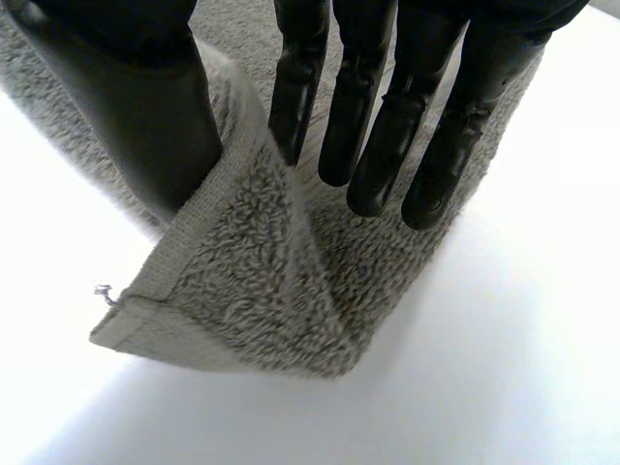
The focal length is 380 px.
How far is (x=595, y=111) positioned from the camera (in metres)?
0.362

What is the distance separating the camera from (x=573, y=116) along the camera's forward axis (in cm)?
35.1

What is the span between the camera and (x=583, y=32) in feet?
1.502

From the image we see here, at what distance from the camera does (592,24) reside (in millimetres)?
473

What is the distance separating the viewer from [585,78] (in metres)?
0.392
